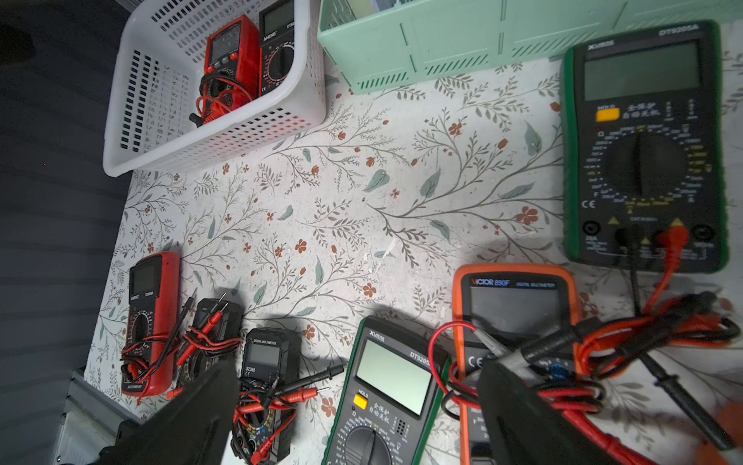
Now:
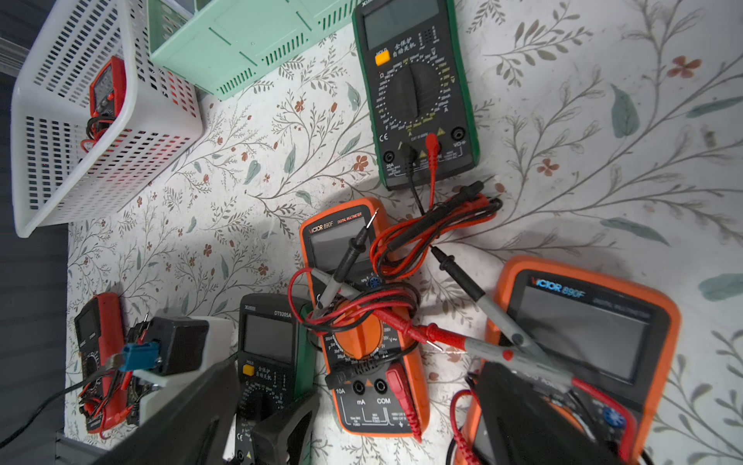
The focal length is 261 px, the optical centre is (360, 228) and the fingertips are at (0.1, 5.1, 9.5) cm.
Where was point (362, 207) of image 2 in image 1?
[556, 278]
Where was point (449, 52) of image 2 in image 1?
[709, 135]
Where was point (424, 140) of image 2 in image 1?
[658, 227]
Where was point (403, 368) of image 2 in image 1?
out of view
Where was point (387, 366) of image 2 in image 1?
out of view
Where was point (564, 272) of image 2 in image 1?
out of view
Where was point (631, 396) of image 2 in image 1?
out of view
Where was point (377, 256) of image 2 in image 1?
[589, 350]
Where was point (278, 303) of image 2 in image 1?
[411, 342]
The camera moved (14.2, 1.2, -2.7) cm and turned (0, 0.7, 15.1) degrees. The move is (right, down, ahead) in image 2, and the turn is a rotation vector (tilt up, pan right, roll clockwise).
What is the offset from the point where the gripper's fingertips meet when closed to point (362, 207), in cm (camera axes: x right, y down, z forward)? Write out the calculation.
Match in image 1: (556, 278)
Lens distortion: small
Without the rotation = (556, 278) rotated by (0, -0.7, -15.1) degrees = (557, 226)
Disparity in x = 557 − 362 = 195 px
Pixels from centre = 557 − 360 = 197 px
Depth = (focal length × move right − pixels from centre × move ahead) ÷ disparity = (261 × 14.2 − 197 × (-2.7)) ÷ 195 = (3706.2 − (-531.9)) ÷ 195 = 4238.1 ÷ 195 = 21.7 cm
Right of the camera = (x − centre x) × depth ÷ focal length = (362 − 360) × 21.7 ÷ 261 = 0.2 cm
Down from the camera = (y − centre y) × depth ÷ focal length = (207 − 228) × 21.7 ÷ 261 = -1.7 cm
Offset = (right, down, depth) − fingertips = (0.2, -1.7, 21.7) − (0.1, 5.1, 9.5) = (0.1, -6.8, 12.2) cm
Between the fingers? no
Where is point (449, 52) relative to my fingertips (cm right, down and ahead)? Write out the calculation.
Match in image 1: (709, 135)
Lens distortion: small
Without the rotation = (709, 135) rotated by (0, -0.7, -15.1) degrees = (665, 50)
Disparity in x = 665 − 449 = 216 px
Pixels from centre = 665 − 360 = 305 px
Depth = (focal length × move right − pixels from centre × move ahead) ÷ disparity = (261 × 14.2 − 305 × (-2.7)) ÷ 216 = (3706.2 − (-823.5)) ÷ 216 = 4529.7 ÷ 216 = 21.0 cm
Right of the camera ≈ 7.2 cm
Down from the camera ≈ -13.2 cm
Offset = (right, down, depth) − fingertips = (7.2, -13.2, 21.0) − (0.1, 5.1, 9.5) = (7.1, -18.3, 11.5) cm
Between the fingers? no
